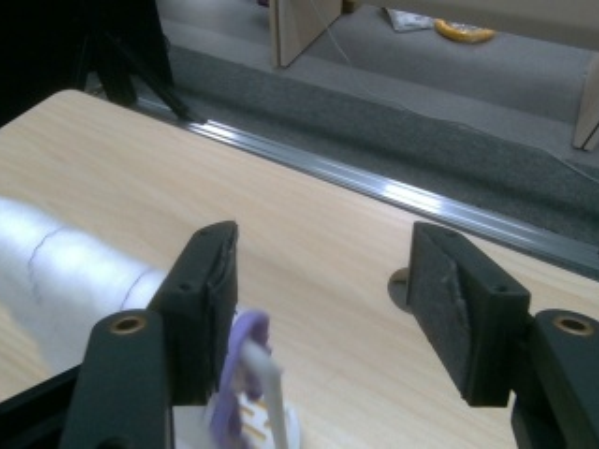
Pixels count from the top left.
Give me the range from the camera to point (444, 382).
Answer:
About 31.5 centimetres.
Which is closer: the purple-tipped rack post at (251, 365), the metal floor rail at (414, 197)?
Answer:
The purple-tipped rack post.
How do point (210, 311) and the towel at (49, 262) compare, which is closer to the camera?
Answer:
Point (210, 311).
If I'm looking through this camera, how far away is point (57, 51)?
Answer:
About 123.6 centimetres.
What's the range from the camera to point (506, 418)?
Answer:
About 29.9 centimetres.
